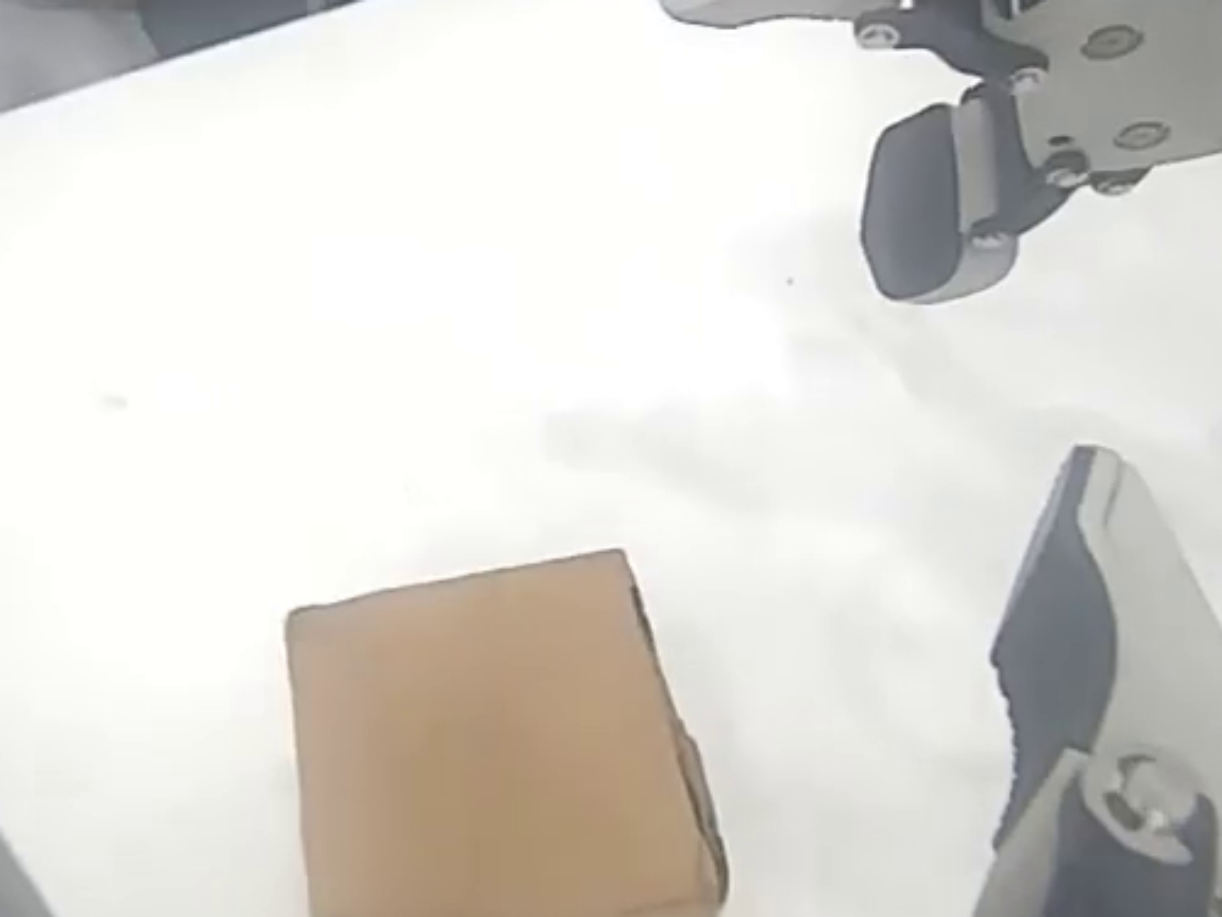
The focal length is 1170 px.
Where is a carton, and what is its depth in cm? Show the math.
Position in the image: (491, 801)
Edge pixels: (303, 854), (701, 770)
Size in the image = √((701 − 303)² + (854 − 770)²) = 407 px
Actual size ≈ 8.3 cm
Distance from the camera = focal length × actual size / size in the image = 1170 × 8.3 / 407 = 23.9 cm
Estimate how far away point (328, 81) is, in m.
0.527
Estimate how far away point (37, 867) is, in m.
0.310
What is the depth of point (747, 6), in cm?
25.5
